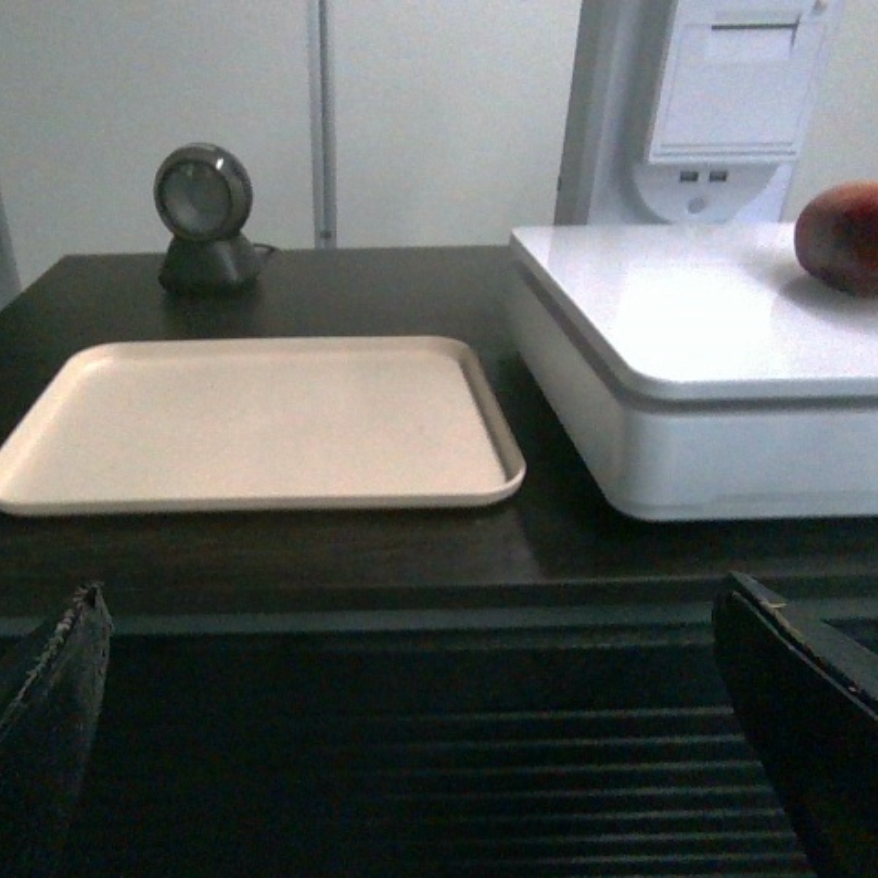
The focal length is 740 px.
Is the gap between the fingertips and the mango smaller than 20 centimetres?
No

